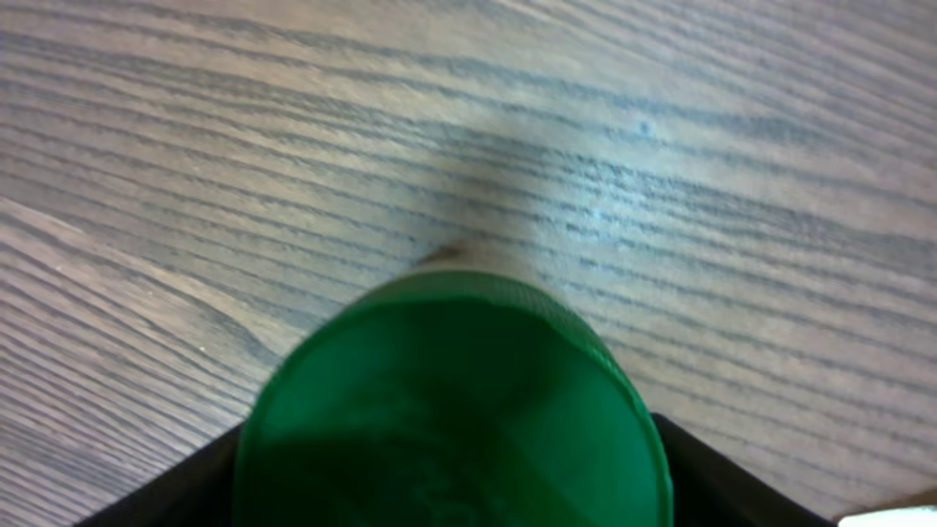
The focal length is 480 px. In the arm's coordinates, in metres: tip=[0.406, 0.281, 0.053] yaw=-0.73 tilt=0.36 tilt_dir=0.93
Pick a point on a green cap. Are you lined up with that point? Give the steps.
Green cap: at (450, 415)
Going straight down, the gripper lands at: (463, 435)
Offset right in the picture: about -0.001 m
Offset up in the picture: about 0.016 m
Picture right, in the arm's axes = (cos(yaw), sin(yaw)) = (cos(-0.73), sin(-0.73)) = (0.745, -0.667)
Picture up, in the arm's axes = (-sin(yaw), cos(yaw)) = (0.667, 0.745)
Move = offset right * picture right + offset up * picture up = -0.001 * (0.745, -0.667) + 0.016 * (0.667, 0.745) = (0.010, 0.013) m
Goal = tip + move = (0.406, 0.281) + (0.010, 0.013) = (0.416, 0.294) m
Distance to move = sqrt(0.010^2 + 0.013^2) = 0.016 m
Lined up (within 0.02 m)? 0.016 < 0.02, so yes
